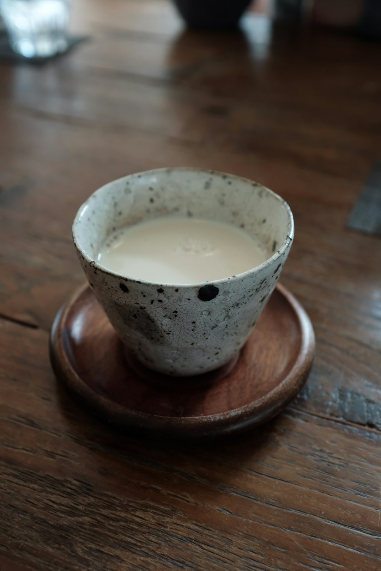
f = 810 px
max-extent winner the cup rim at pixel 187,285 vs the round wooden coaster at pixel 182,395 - the round wooden coaster
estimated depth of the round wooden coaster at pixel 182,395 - 371 millimeters
